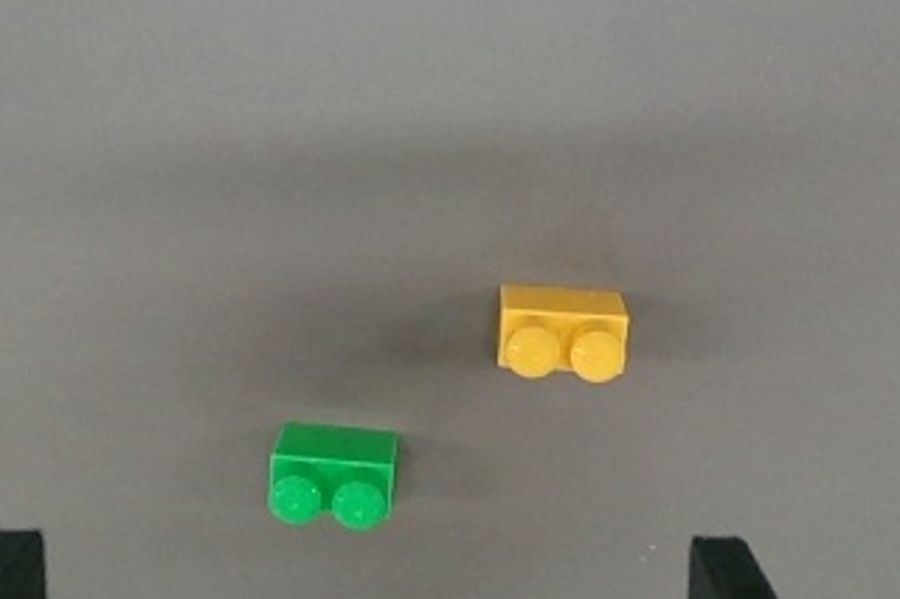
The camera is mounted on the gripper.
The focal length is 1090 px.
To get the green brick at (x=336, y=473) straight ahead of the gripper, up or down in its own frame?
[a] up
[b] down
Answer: [b] down
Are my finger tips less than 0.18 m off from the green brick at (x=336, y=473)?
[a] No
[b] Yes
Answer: [a] No
